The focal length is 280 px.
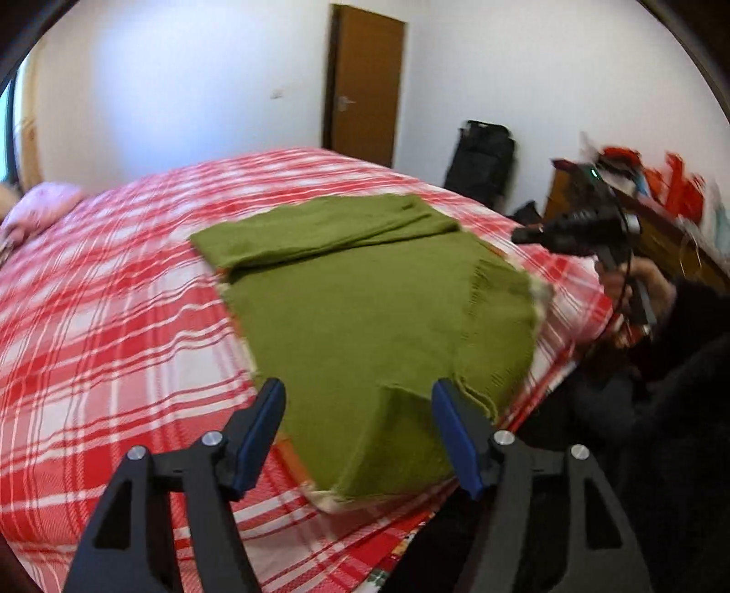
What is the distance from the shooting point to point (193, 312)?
25.0 centimetres

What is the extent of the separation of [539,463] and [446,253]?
348 millimetres

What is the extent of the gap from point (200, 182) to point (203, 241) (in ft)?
1.72

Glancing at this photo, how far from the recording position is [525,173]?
1.60 meters

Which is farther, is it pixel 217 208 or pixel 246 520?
pixel 217 208

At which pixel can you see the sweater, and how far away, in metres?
[378, 310], 0.276 metres

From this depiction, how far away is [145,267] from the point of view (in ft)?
1.07

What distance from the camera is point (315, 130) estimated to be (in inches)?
84.20

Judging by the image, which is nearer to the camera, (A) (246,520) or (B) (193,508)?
(B) (193,508)

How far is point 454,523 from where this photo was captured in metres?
0.14

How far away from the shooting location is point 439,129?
7.011 feet

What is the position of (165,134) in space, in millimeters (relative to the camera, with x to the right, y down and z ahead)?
(-1460, -1346, 1431)

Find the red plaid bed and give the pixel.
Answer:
(114, 329)

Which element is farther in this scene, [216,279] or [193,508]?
[216,279]

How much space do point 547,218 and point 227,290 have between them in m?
1.49

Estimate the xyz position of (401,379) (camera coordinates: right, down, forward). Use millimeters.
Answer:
(36, 54, 218)

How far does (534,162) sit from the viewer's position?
1498 millimetres

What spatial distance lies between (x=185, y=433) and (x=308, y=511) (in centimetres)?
9.8

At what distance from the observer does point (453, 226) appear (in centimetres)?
44.4
